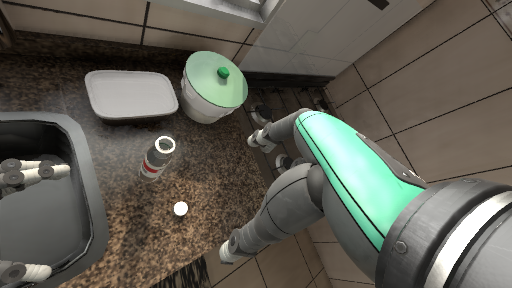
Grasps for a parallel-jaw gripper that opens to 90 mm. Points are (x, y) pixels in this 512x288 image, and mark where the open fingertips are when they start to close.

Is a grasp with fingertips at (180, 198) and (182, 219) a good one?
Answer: Yes

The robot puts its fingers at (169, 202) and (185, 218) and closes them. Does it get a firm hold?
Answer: Yes

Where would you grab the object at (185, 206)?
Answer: [[174, 198], [183, 219]]

